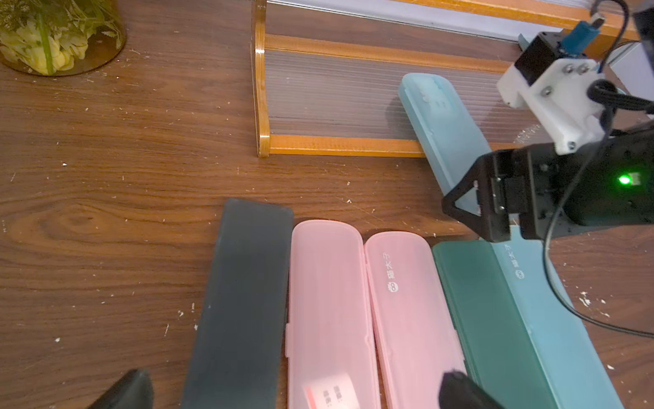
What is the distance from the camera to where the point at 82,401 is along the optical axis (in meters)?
0.187

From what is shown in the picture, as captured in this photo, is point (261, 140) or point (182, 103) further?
point (182, 103)

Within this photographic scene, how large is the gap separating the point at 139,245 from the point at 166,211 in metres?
0.039

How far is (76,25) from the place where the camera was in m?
0.287

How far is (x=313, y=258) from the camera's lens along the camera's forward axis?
264 mm

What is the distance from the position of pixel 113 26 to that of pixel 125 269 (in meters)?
0.280

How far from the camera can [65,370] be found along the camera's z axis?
7.54 inches

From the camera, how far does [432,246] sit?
1.095 feet

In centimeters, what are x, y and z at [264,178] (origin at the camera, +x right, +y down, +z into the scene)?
(-7.2, -2.7, 31.5)

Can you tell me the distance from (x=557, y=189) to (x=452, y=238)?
136 mm

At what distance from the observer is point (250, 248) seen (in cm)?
24.6

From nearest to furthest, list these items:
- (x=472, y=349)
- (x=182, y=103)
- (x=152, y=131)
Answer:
1. (x=472, y=349)
2. (x=152, y=131)
3. (x=182, y=103)

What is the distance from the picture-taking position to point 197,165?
0.301m

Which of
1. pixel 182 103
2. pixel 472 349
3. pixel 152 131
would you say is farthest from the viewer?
pixel 182 103

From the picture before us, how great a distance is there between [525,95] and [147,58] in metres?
0.421

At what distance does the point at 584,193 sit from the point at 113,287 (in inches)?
14.44

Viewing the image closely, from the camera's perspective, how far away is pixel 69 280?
8.61 inches

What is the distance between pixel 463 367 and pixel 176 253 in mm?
279

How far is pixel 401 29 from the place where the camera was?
54.4 centimetres

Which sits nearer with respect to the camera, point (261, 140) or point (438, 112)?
point (261, 140)

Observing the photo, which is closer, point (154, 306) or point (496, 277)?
point (154, 306)

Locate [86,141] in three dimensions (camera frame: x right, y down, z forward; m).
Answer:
(-0.257, -0.063, 0.280)

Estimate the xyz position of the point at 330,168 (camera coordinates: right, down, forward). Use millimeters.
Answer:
(3, -39, 346)
